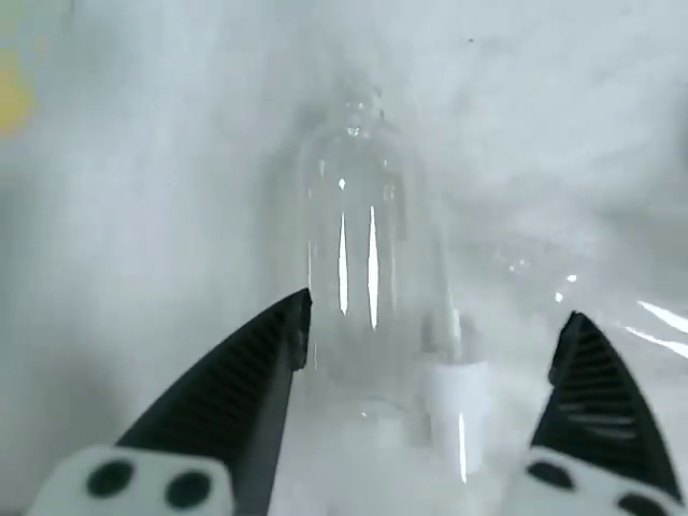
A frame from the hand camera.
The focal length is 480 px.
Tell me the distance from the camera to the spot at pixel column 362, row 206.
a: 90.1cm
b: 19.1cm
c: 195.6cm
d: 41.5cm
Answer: b
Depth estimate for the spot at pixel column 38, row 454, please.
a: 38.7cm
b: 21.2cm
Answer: b
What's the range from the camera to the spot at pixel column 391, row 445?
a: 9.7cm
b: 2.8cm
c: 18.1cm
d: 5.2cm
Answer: c
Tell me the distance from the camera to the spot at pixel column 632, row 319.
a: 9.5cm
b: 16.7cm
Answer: b
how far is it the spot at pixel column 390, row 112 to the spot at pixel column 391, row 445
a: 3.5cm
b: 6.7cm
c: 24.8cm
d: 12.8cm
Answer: d
